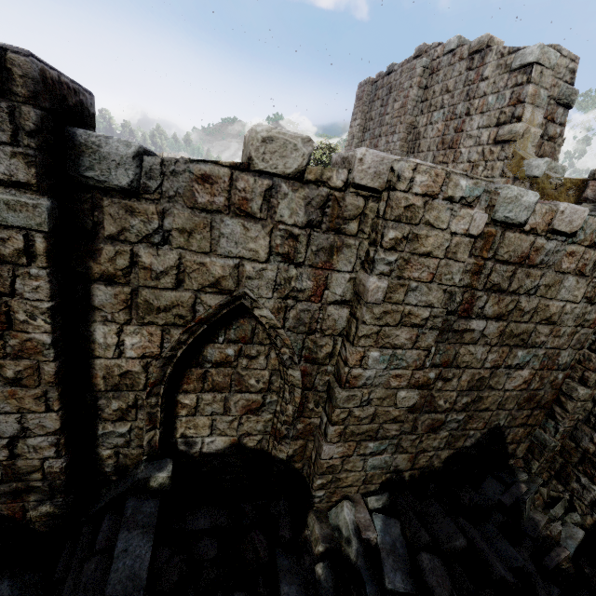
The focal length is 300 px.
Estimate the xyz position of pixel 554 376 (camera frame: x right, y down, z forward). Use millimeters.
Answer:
(5166, 1584, 6000)

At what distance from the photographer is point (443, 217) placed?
360 centimetres

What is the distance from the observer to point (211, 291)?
357 cm

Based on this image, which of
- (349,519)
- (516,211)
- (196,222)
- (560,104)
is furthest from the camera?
(560,104)

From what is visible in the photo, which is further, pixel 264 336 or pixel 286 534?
pixel 286 534

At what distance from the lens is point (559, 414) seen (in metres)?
6.22

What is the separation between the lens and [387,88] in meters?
14.5

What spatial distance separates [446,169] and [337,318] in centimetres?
223

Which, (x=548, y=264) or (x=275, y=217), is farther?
(x=548, y=264)

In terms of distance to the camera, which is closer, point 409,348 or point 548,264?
point 409,348

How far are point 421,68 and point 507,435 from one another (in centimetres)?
1301

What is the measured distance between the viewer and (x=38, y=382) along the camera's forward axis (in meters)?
3.11

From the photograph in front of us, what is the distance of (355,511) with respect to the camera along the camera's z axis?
15.7ft

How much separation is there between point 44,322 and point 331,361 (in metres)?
3.41

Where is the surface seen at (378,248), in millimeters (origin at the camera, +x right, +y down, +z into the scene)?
(973, -602, 3600)

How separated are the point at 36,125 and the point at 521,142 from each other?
403 inches

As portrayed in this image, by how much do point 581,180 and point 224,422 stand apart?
8.79m

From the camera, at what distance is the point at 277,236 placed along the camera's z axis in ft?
11.6

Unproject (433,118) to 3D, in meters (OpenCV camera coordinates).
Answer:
(5.12, -6.77, 11.25)

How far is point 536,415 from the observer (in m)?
6.36

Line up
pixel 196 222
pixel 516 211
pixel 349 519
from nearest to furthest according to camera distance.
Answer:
1. pixel 196 222
2. pixel 516 211
3. pixel 349 519

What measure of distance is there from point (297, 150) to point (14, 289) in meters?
3.05

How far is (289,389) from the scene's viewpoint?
4426 millimetres
